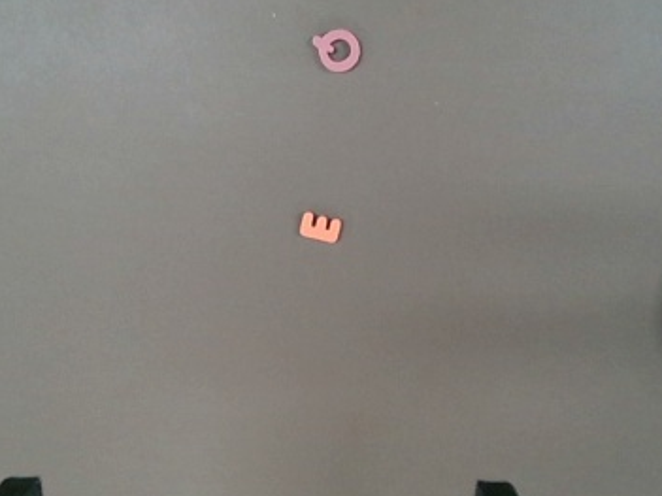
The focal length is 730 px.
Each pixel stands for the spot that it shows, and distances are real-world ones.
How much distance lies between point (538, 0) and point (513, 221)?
176mm

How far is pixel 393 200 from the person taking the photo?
60.7 centimetres

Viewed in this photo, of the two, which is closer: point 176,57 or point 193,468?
point 176,57

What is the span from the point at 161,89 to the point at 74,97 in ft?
0.238

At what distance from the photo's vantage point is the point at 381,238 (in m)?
0.613

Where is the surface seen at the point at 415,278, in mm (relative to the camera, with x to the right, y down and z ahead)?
(71, 25, 620)

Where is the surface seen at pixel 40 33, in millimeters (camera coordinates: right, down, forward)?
(-236, -174, 581)

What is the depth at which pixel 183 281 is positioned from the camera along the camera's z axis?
62.1 cm

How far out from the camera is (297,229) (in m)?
0.612

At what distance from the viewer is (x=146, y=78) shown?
0.588 metres

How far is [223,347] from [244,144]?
0.176m

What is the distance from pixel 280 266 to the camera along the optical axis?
61.8 centimetres

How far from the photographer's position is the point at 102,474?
2.150 feet

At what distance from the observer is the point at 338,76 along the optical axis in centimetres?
58.8

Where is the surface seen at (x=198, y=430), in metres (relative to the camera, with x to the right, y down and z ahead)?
(-0.118, 0.163, 0.647)

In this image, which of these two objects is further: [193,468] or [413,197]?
[193,468]

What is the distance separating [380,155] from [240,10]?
0.161m

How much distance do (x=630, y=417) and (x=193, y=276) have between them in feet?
1.307

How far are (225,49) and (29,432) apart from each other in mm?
381

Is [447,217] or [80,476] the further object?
[80,476]

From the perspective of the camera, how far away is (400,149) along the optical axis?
23.59 inches
